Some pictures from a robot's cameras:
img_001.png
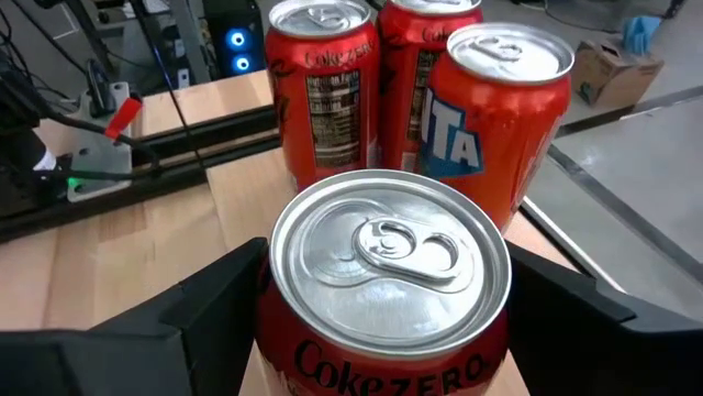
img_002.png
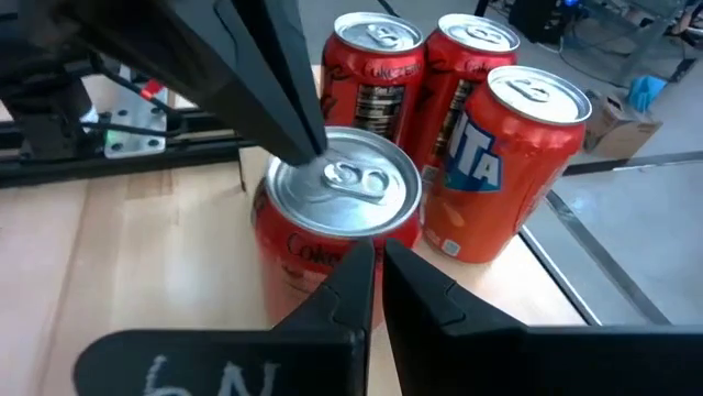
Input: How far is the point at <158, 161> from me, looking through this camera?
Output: ~0.335 metres
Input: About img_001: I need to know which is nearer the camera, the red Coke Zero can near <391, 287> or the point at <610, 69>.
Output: The red Coke Zero can near <391, 287>
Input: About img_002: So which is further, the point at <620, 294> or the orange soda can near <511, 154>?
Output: The point at <620, 294>
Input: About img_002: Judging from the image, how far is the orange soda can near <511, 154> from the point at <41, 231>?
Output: ~0.348 metres
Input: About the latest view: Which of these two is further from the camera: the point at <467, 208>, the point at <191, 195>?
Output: The point at <191, 195>
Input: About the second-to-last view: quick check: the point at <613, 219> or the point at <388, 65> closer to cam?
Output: The point at <388, 65>
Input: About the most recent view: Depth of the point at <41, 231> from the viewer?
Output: ~0.283 metres
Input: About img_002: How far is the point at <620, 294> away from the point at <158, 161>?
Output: ~1.591 metres
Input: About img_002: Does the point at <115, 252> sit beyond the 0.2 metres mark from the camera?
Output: Yes
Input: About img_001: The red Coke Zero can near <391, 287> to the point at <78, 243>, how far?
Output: ~0.322 metres
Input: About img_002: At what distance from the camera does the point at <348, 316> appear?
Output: ~0.061 metres
